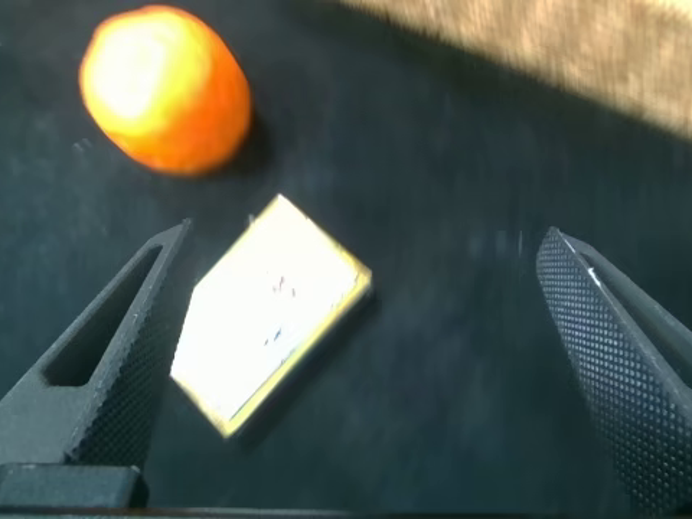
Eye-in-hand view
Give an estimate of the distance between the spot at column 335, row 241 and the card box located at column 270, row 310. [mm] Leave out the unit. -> 49
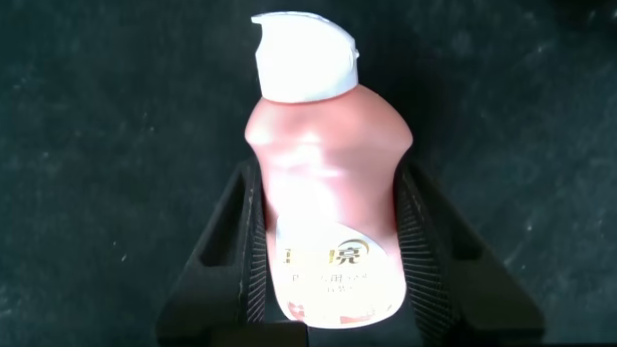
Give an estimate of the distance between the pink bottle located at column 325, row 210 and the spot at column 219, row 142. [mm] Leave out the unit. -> 46
